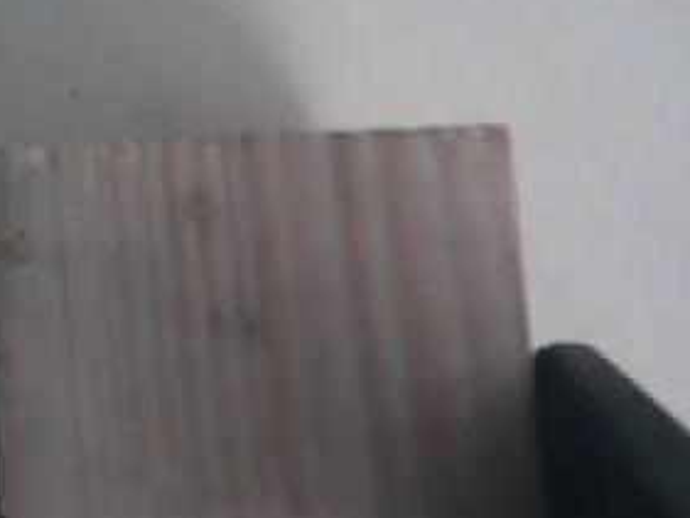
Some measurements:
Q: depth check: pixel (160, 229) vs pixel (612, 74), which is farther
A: pixel (612, 74)
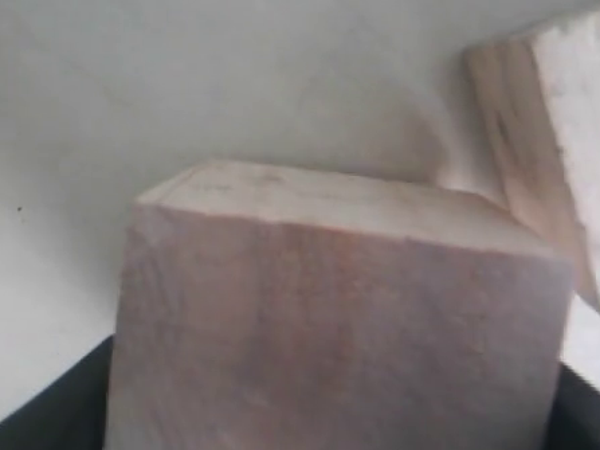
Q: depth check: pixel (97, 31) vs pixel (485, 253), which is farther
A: pixel (97, 31)
